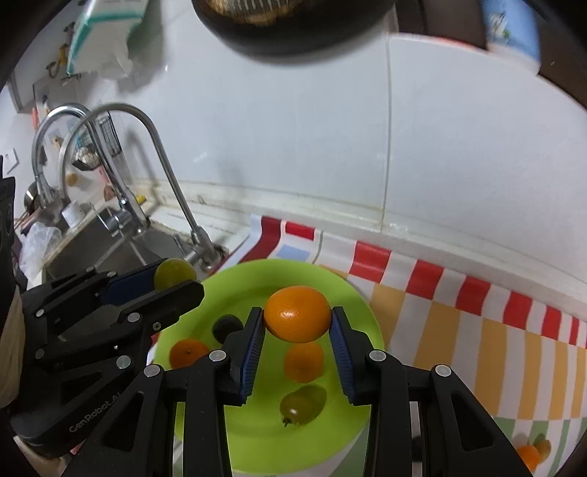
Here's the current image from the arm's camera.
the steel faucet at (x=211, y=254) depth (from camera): 310 millimeters
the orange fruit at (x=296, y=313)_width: 34 millimeters
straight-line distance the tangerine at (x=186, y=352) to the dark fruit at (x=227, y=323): 47 millimeters
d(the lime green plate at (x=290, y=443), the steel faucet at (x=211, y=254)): 261 millimeters
